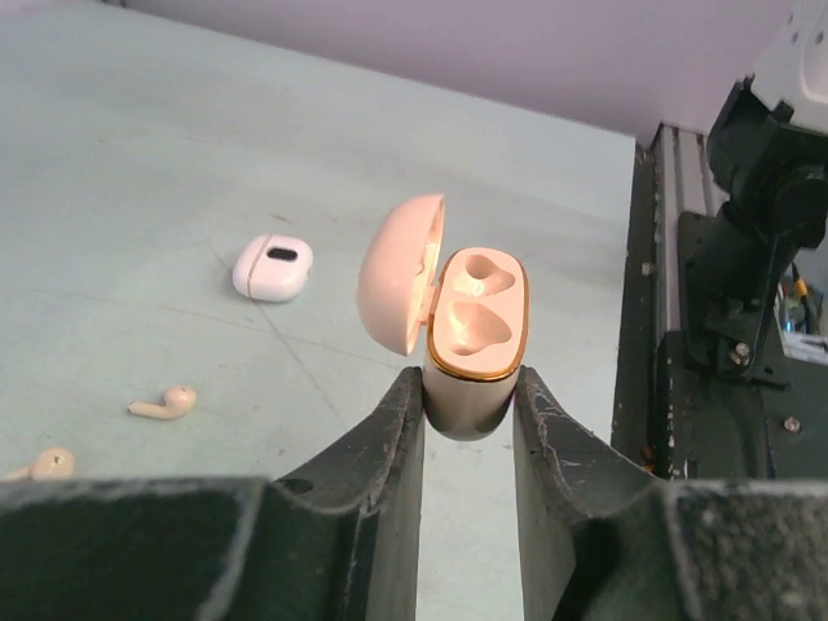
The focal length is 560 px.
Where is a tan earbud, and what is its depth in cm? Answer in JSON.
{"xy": [180, 397], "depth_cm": 28.2}
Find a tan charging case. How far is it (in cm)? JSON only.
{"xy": [470, 307], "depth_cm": 12.9}
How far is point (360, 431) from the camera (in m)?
0.098
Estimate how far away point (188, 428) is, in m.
0.283
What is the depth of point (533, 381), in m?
0.131
